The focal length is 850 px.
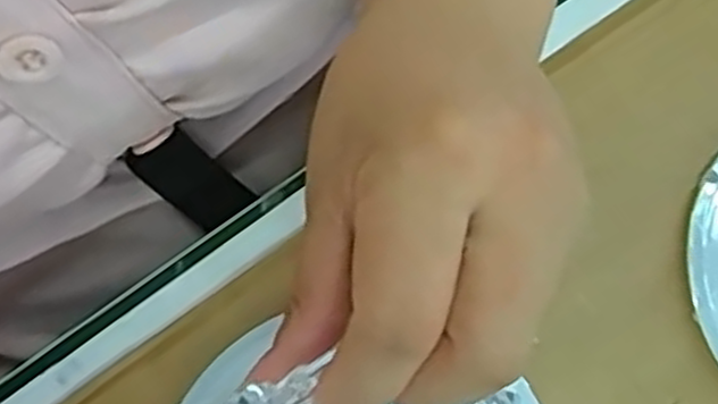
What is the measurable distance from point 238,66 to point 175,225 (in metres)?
0.129

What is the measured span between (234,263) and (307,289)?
9.5 cm

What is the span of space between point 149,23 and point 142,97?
0.102 feet

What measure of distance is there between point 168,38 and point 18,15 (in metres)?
0.037

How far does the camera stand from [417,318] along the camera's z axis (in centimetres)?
17.2

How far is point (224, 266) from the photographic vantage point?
30.4 cm

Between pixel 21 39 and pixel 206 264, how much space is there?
11.9 centimetres

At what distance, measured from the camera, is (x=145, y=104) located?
248 millimetres

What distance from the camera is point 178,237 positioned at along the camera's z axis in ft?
1.202

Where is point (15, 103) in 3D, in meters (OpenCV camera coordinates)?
(-0.086, -0.025, 0.221)

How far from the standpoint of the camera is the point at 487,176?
177 millimetres

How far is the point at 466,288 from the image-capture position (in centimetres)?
17.5

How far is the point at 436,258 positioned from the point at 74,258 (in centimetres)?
22.9

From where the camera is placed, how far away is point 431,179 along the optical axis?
176mm

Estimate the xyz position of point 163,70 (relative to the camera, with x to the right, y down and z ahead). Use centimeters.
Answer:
(-5.3, -3.6, 23.5)

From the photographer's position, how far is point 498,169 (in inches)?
6.99

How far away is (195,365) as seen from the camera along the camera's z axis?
29.4 cm

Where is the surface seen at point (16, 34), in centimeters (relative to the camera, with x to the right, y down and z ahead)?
(-7.9, -3.9, 20.5)
